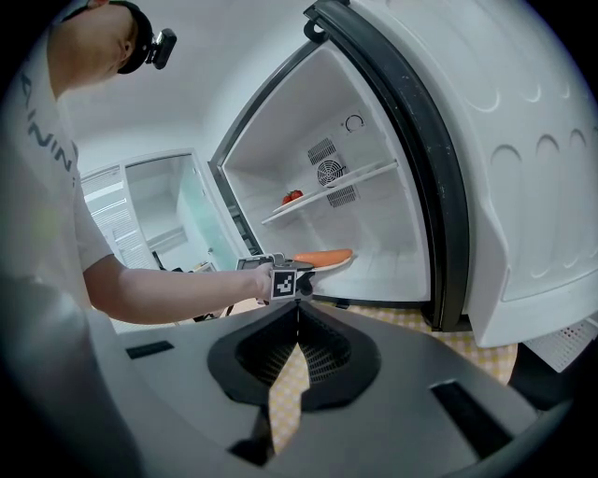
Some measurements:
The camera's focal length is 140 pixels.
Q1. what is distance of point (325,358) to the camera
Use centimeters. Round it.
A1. ~7 centimeters

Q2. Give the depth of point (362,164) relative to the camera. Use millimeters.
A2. ~315 millimeters

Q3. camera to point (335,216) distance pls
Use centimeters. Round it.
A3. ~43 centimeters

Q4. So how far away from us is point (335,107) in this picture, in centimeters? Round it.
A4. ~26 centimeters

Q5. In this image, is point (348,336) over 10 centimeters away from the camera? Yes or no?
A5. no

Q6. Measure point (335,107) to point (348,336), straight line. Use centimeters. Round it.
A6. ~41 centimeters

